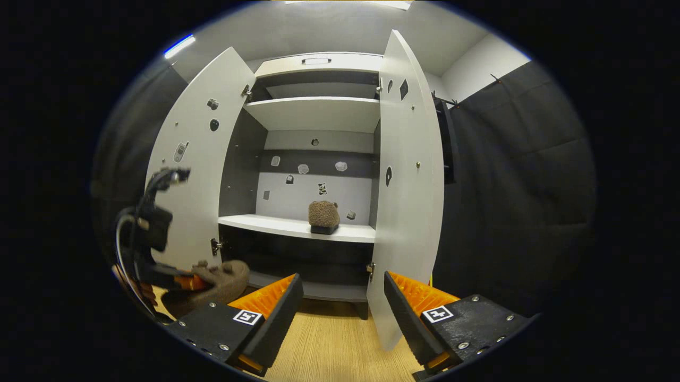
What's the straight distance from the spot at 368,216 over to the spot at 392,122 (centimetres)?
It comes to 50 centimeters.
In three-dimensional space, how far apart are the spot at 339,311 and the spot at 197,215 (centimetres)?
Roughly 56 centimeters.
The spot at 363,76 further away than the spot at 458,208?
no
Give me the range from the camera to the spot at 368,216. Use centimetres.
73 centimeters from the camera.
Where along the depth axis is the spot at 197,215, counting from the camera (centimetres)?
Looks like 33 centimeters.
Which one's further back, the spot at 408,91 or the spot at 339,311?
The spot at 339,311 lies farther out.
